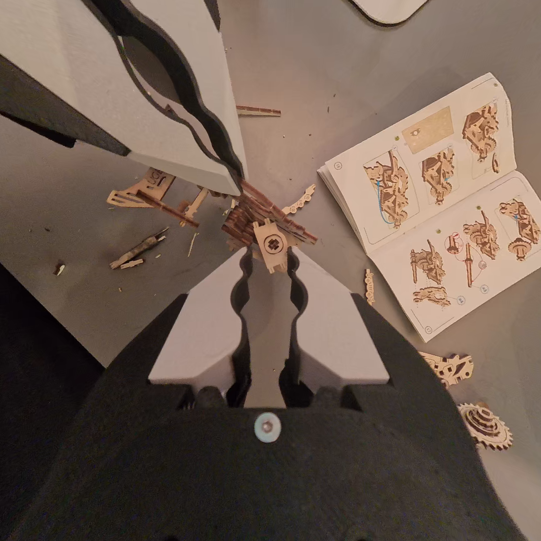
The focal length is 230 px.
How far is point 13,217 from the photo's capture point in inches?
7.44

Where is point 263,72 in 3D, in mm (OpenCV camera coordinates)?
(-7, -181, 208)

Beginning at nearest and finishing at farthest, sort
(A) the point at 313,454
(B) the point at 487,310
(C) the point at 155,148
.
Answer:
(A) the point at 313,454, (C) the point at 155,148, (B) the point at 487,310

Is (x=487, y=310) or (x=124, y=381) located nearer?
(x=124, y=381)

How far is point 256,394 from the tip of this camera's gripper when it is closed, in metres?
0.125

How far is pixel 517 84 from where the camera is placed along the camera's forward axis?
0.720ft

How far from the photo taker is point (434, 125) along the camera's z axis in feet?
0.628

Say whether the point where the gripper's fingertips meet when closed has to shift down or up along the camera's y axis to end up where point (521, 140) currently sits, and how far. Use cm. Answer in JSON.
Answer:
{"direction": "up", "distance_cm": 10.9}

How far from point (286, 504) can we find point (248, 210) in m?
0.135

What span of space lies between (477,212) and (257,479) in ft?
0.868

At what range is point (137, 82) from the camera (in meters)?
0.079

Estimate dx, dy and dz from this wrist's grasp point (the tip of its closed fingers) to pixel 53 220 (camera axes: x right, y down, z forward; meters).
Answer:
(-0.183, -0.027, 0.038)

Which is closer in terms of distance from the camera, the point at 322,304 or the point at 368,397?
the point at 368,397

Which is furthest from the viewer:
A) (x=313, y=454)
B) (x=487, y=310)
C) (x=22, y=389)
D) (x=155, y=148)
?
(x=487, y=310)

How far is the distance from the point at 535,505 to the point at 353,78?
409 millimetres

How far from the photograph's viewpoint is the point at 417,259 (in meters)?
0.199

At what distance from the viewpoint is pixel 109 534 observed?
3.6 centimetres

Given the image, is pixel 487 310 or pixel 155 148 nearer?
pixel 155 148

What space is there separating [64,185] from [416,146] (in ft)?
0.987

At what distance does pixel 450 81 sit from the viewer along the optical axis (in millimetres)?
217

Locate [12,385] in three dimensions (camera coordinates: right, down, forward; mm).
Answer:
(-205, 91, 180)

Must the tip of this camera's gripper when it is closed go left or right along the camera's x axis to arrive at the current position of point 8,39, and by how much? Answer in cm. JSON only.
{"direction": "left", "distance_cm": 6.5}

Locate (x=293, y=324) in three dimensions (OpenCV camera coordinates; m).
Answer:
(0.008, 0.019, 0.080)

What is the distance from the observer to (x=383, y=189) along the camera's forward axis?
0.630 feet

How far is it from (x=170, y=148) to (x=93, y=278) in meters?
0.155

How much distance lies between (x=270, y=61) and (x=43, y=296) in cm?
28.4

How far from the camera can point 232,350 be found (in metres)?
0.070
